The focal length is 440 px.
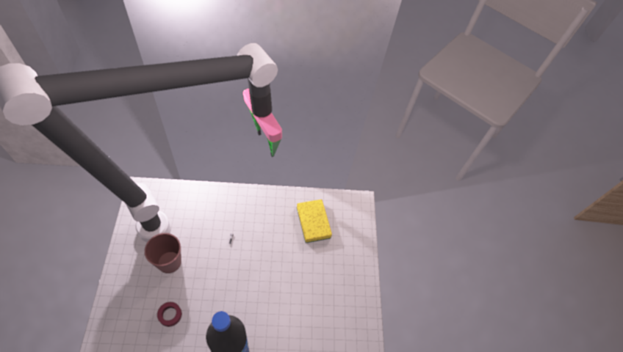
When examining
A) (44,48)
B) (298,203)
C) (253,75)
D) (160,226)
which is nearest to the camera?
(253,75)

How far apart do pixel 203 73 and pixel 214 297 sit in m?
0.545

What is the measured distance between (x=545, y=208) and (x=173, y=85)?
2.007 metres

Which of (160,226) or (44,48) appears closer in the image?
(160,226)

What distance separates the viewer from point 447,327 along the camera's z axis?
182.4 centimetres

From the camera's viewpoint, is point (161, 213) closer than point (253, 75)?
No

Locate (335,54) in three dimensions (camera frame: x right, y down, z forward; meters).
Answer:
(0.069, -0.351, 1.269)

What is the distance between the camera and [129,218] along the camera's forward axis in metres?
1.147

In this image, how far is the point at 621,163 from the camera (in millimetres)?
2372

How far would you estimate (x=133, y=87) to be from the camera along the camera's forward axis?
72.6 centimetres

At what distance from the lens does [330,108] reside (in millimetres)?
1468

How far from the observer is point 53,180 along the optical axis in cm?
202.3

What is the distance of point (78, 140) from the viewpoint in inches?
29.22

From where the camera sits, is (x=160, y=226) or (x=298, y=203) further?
(x=298, y=203)

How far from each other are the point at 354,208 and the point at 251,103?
42.7 cm

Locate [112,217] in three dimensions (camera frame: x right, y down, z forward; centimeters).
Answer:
(-88.6, 18.4, 195.3)

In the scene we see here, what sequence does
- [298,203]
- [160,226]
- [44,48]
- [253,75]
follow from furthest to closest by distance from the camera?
[44,48] → [298,203] → [160,226] → [253,75]

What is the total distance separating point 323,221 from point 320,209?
38 millimetres

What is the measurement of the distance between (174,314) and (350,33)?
852 mm

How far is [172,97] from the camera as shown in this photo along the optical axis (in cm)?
143.9

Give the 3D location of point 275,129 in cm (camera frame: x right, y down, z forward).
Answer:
(-8.1, -10.6, 100.3)

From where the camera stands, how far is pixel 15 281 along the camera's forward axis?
69.75 inches

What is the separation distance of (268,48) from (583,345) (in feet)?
5.749
